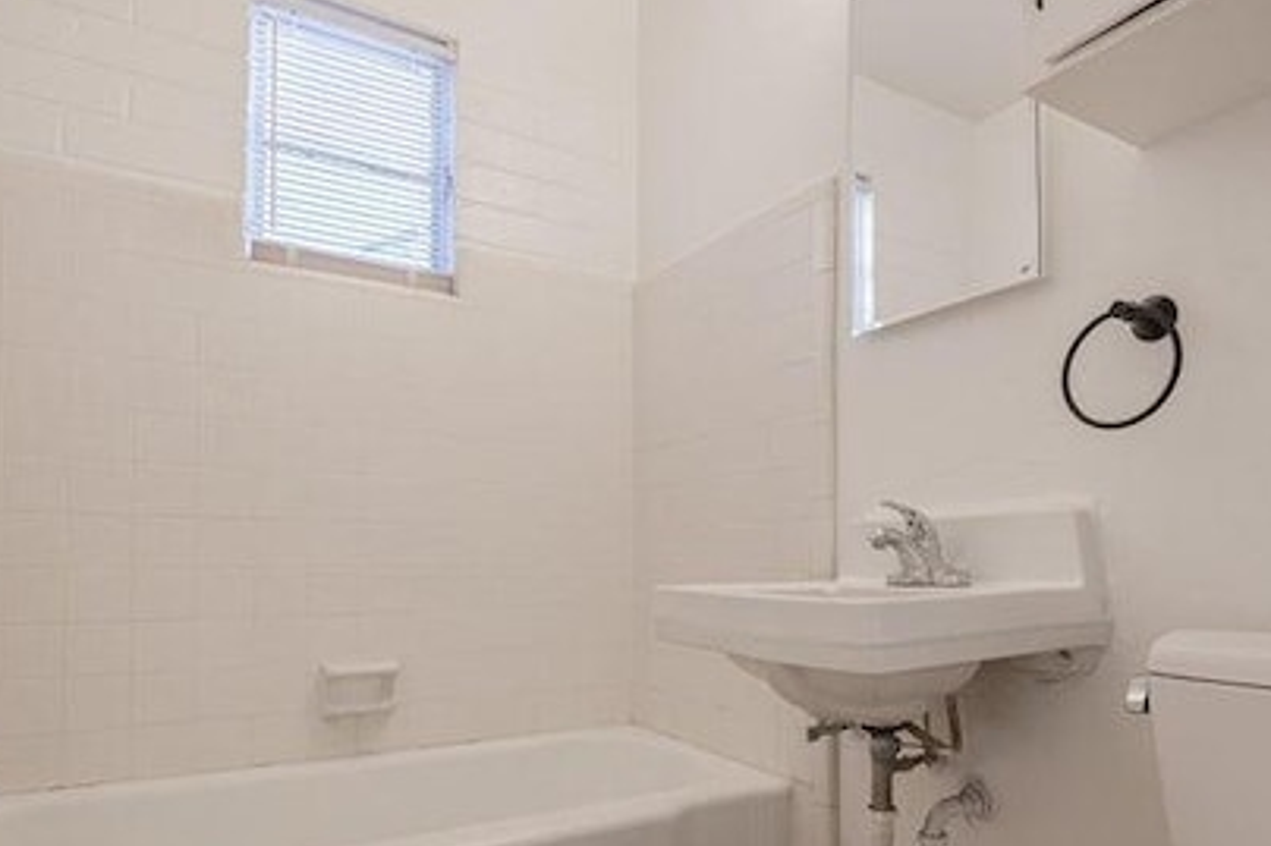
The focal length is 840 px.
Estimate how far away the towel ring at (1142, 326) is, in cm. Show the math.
Opposite edges: (1121, 299), (1121, 431)
True size ≈ 19.3 cm
Size in the image = 431 - 299 = 132 px
Distance from the camera = focal length × true size / size in the image = 840 × 19.3 / 132 = 122.8 cm
